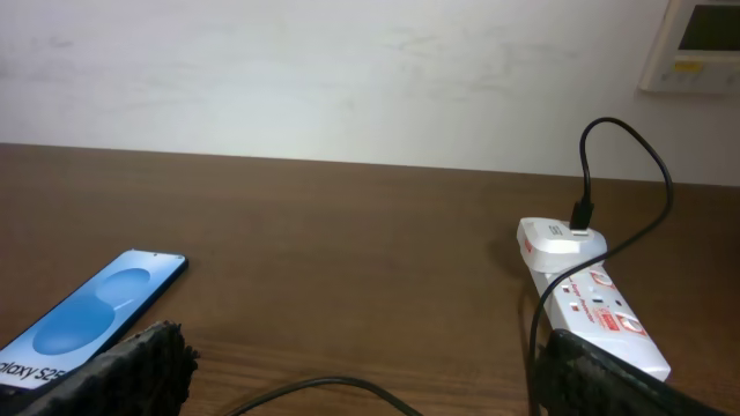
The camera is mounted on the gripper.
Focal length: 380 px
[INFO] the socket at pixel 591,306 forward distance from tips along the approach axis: 17.8 cm
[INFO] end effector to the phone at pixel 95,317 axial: 17.2 cm
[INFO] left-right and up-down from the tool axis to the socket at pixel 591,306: right by 18.6 cm / down by 13.4 cm
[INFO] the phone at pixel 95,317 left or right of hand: left
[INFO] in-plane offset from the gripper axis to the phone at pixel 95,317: left by 22.9 cm / down by 14.3 cm
